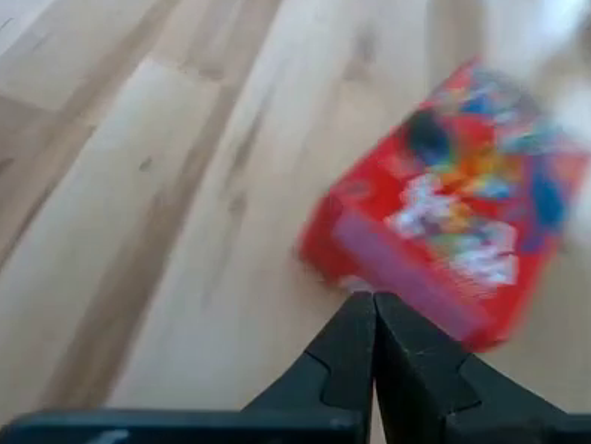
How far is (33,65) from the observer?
0.651ft

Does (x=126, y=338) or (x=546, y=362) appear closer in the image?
(x=126, y=338)

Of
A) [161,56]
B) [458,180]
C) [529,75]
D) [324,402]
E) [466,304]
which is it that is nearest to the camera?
[324,402]

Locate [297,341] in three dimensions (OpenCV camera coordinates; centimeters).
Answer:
(0.1, 4.2, 17.0)

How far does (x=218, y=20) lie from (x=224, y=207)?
0.110 metres

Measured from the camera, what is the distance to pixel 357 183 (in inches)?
6.47

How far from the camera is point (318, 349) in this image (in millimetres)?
75

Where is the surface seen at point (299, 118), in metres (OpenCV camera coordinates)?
(0.002, -0.048, 0.227)

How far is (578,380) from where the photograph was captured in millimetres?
196

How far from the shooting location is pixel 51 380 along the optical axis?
0.143 metres

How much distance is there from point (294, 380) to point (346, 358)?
1.0cm

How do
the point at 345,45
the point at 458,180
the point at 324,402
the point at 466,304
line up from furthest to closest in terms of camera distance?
the point at 345,45
the point at 458,180
the point at 466,304
the point at 324,402

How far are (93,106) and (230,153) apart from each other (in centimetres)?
5.5

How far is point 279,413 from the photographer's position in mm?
35

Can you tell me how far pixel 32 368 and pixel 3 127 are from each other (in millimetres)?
89

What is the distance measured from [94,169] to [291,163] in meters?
0.078

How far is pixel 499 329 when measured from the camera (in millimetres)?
147

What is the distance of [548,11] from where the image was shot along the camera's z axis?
0.372m

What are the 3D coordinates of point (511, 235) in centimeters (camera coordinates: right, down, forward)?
(7.7, 0.5, 16.7)

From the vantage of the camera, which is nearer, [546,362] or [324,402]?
[324,402]

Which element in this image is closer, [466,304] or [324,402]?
[324,402]

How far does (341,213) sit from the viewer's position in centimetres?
16.2

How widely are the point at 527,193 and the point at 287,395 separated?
0.154 metres
